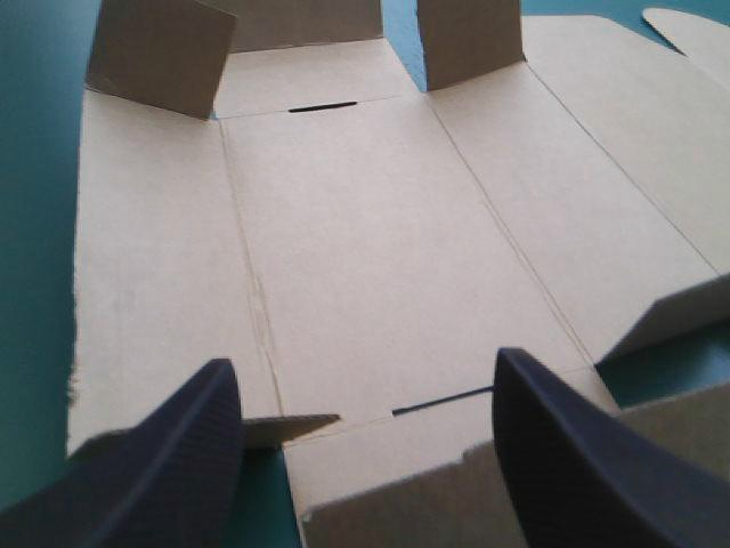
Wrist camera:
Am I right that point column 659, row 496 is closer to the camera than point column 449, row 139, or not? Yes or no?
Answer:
Yes.
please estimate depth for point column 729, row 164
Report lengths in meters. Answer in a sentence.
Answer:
From where the picture was taken, point column 729, row 164 is about 0.444 m away.
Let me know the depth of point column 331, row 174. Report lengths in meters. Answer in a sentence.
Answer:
The camera is separated from point column 331, row 174 by 0.430 m.
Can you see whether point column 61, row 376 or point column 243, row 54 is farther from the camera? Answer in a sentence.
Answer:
Out of point column 61, row 376 and point column 243, row 54, the one further from the camera is point column 243, row 54.
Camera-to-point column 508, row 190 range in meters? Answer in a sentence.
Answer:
Relative to the camera, point column 508, row 190 sits at a depth of 0.420 m.
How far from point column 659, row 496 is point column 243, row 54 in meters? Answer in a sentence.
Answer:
Point column 243, row 54 and point column 659, row 496 are 0.534 m apart.
